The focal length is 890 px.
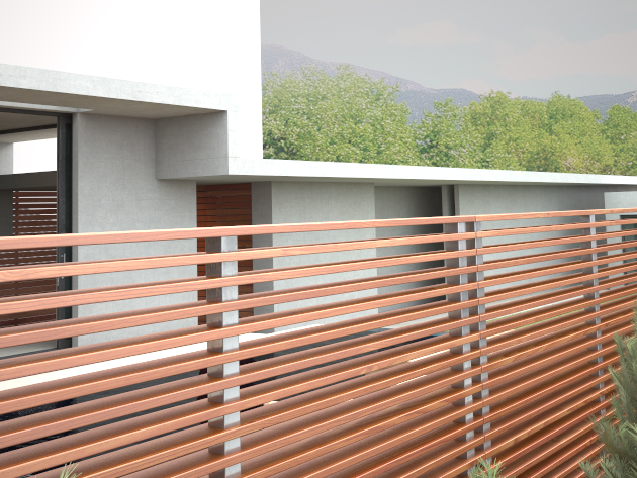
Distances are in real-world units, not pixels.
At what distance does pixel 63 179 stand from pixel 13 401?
34.7 ft

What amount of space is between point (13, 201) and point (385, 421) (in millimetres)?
15289

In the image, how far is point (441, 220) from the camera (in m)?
4.35

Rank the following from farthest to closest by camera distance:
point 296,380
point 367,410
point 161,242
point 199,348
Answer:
point 161,242 > point 199,348 > point 367,410 > point 296,380

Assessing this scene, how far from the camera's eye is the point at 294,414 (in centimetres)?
344

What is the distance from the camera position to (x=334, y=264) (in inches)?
146

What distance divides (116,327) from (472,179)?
54.6ft

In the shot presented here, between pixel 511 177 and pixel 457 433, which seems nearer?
pixel 457 433

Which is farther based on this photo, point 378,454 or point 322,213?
point 322,213

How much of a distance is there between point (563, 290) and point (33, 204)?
47.0 ft

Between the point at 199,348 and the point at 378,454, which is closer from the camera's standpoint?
the point at 378,454

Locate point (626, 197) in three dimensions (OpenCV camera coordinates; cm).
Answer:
(871, -116, 2500)

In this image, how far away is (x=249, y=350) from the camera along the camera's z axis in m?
3.23

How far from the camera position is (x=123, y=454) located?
2908mm

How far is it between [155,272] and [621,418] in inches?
389

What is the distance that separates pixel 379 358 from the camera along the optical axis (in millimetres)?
3997

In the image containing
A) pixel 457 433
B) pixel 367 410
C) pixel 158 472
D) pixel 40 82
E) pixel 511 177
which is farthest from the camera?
pixel 511 177

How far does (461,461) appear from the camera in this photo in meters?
4.56

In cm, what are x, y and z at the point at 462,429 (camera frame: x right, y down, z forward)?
(71, 92, 449)

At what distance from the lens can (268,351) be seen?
3317mm

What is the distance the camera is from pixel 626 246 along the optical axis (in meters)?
6.58

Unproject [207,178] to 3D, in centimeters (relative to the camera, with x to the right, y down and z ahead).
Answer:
(-172, -95, 1397)

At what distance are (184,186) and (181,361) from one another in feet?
37.3
